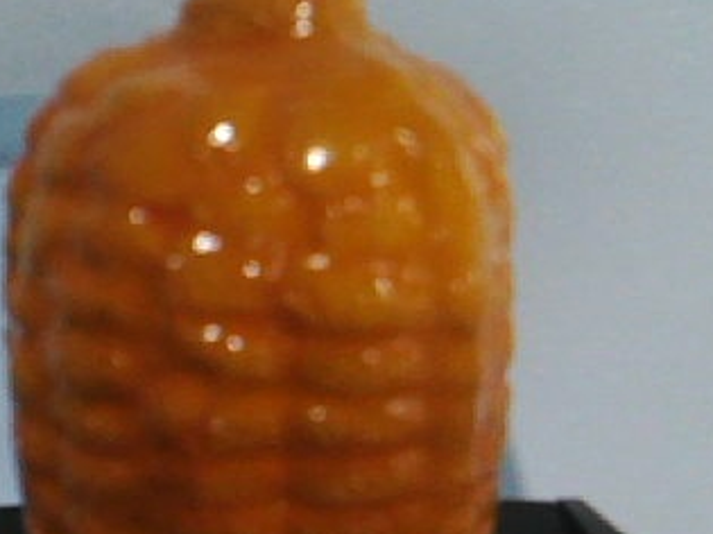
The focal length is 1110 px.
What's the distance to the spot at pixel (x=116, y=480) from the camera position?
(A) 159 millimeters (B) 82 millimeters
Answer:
(B) 82 millimeters
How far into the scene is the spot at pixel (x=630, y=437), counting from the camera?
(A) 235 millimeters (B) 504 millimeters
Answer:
(A) 235 millimeters
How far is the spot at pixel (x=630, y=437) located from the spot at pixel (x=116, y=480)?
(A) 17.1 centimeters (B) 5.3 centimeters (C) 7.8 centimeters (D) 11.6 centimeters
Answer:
(A) 17.1 centimeters
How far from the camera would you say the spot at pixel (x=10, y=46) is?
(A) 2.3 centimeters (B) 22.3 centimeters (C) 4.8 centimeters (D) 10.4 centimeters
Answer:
(B) 22.3 centimeters
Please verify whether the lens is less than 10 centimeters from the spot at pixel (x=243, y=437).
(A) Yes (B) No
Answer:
(A) Yes
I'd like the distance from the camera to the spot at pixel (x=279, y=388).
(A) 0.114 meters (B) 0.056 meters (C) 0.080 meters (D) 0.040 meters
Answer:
(C) 0.080 meters
